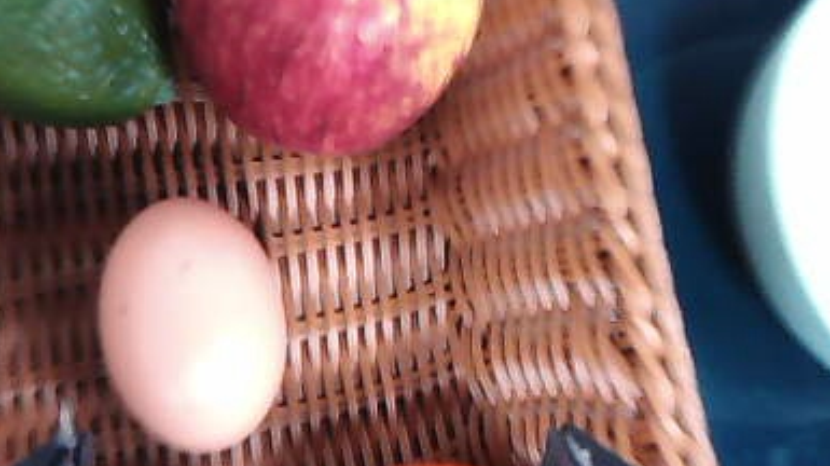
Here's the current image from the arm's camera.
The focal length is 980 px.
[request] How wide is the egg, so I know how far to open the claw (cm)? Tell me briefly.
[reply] Approximately 4.3 centimeters.
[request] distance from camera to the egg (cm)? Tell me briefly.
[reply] It's about 21.9 centimeters away.
